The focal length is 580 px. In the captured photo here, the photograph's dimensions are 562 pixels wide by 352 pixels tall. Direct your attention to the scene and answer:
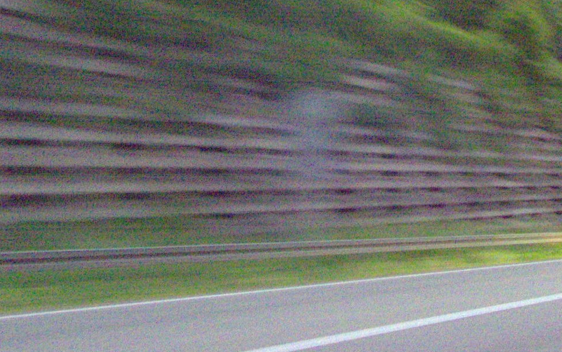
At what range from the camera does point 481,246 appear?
673 inches

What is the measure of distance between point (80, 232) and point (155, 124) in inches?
143

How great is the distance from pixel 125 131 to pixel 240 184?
341 centimetres

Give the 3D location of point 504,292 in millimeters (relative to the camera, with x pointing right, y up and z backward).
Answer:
(4024, -2008, -10081)

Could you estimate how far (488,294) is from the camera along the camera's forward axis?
32.4ft

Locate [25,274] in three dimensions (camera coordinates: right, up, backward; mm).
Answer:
(-3916, -1472, -9070)

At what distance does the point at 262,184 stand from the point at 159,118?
3.43 metres

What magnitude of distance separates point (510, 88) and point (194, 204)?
1782cm

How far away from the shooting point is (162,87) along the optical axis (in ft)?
50.4

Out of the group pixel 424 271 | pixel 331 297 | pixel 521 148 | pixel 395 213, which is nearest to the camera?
pixel 331 297

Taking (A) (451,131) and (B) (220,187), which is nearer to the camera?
(B) (220,187)

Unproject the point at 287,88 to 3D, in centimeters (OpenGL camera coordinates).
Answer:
(23, 253, -1769)

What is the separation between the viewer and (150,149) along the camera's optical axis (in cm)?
1483

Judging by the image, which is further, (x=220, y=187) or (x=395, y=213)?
(x=395, y=213)

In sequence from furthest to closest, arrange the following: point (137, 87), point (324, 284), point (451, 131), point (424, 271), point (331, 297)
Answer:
point (451, 131)
point (137, 87)
point (424, 271)
point (324, 284)
point (331, 297)

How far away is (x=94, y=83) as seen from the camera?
1459 cm

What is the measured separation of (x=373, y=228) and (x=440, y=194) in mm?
5486

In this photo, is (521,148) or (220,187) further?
(521,148)

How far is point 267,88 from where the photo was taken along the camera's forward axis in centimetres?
1780

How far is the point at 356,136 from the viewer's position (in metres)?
19.7

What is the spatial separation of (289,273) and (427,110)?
1294cm

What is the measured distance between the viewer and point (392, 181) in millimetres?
20076

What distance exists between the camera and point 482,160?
2360 centimetres
